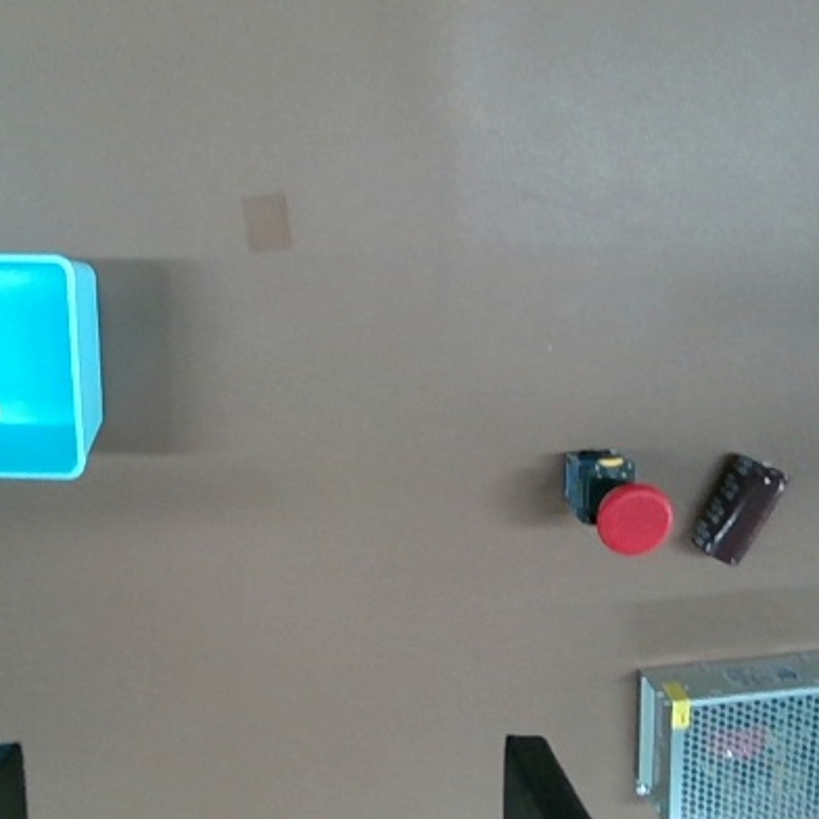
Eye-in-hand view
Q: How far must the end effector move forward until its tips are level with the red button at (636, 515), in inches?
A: The red button at (636, 515): 9.7 inches.
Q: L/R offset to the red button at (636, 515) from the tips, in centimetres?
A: Around 17.0 centimetres right.
